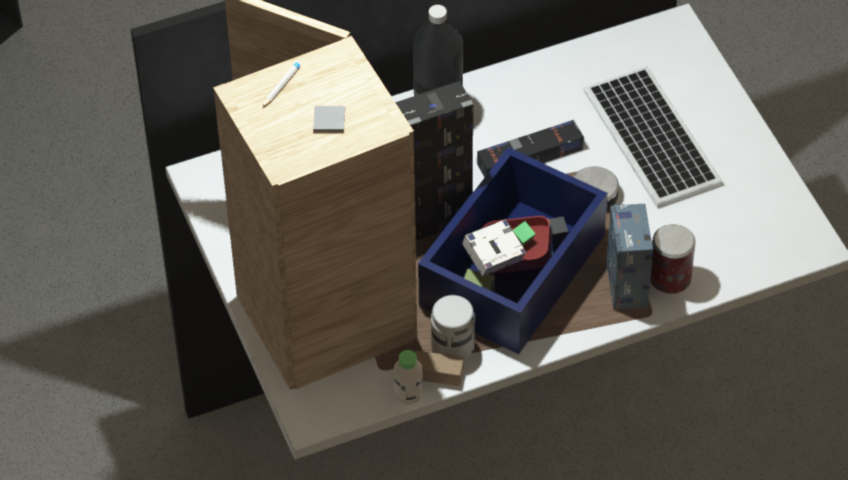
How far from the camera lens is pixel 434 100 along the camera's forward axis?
14.488 feet

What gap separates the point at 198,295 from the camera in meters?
5.178

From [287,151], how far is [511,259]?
583 millimetres

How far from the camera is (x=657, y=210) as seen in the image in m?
4.673

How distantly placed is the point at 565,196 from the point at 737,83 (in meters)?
0.471

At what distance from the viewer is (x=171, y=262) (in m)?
5.067

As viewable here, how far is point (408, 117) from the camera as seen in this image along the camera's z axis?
439.3 cm

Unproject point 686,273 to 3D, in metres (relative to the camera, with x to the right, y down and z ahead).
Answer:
(0.451, 0.058, 4.522)

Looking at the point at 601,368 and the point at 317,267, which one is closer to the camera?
the point at 317,267

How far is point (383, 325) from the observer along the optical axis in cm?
442.4

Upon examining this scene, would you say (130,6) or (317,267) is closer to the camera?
(317,267)

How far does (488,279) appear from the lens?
4517mm

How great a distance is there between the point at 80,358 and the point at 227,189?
137.1 centimetres

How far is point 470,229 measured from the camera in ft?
15.017

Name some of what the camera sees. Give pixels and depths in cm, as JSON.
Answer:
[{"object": "jar", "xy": [453, 327], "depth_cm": 439.4}, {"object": "tile", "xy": [329, 118], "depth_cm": 408.2}]

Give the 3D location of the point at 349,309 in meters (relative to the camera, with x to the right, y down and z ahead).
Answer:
(-0.123, 0.115, 4.343)

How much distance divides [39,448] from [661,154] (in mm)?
1529

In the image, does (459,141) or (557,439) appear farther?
(557,439)
